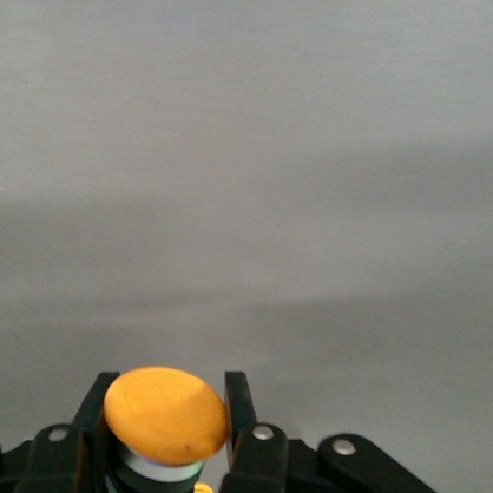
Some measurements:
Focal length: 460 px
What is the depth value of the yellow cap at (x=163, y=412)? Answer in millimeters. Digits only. 125
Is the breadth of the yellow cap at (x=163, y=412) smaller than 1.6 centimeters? No
